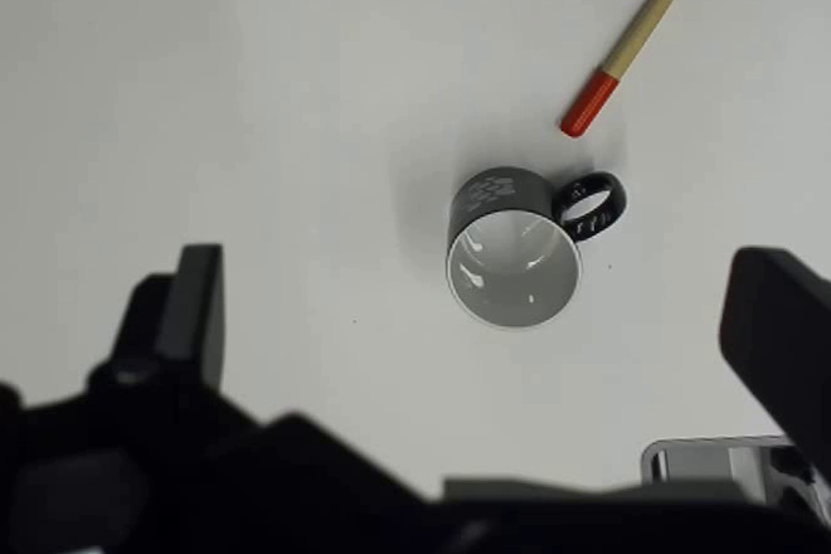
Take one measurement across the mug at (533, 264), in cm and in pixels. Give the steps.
Actual span ≈ 10.9 cm
Edges: (530, 326), (538, 176)
Apparent span = √((538 − 530)² + (326 − 176)²) = 150 px
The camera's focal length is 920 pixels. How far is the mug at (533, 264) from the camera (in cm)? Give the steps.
Depth = focal length × actual span ÷ apparent span = 920 × 10.9 ÷ 150 = 66.9 cm
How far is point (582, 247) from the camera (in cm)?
68.6
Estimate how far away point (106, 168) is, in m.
0.75
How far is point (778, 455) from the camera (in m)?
0.68
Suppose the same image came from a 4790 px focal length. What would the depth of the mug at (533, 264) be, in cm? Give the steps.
Depth = focal length × actual span ÷ apparent span = 4790 × 10.9 ÷ 150 = 348.1 cm
